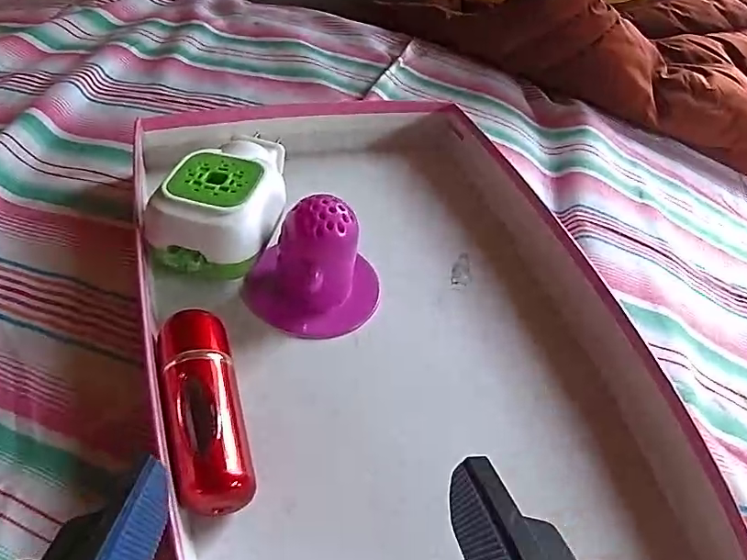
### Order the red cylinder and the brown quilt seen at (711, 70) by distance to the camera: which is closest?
The red cylinder

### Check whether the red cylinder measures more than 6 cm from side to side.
No

